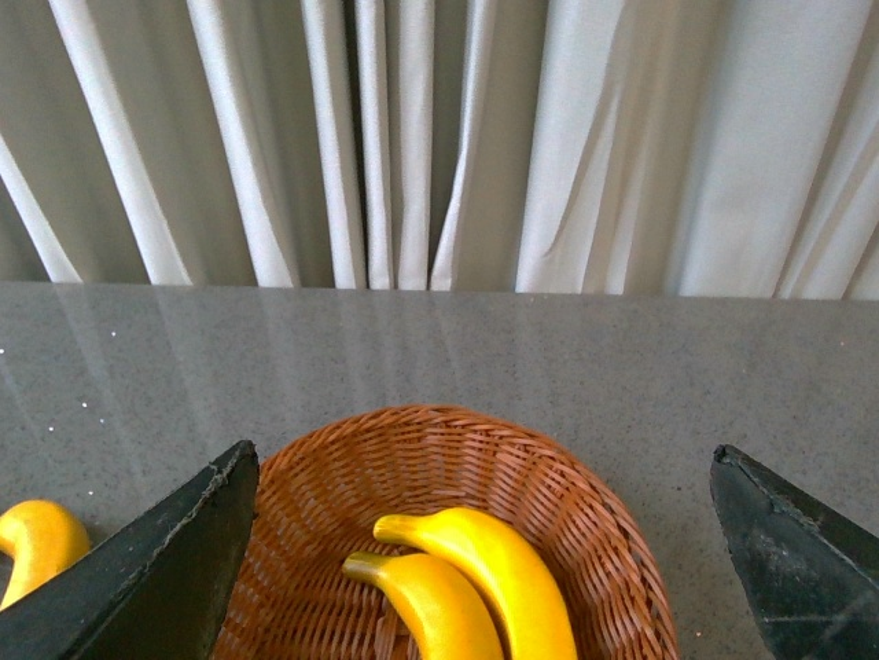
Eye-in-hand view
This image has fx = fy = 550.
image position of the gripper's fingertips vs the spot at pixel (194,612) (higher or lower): Higher.
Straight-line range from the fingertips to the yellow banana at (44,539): 13.3 in.
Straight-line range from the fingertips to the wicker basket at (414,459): 10.7 in.
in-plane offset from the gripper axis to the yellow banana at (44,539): Left by 9.5 in, down by 7.6 in.
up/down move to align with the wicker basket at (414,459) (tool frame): Down by 7.3 in.
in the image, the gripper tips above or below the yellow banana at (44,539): Above.
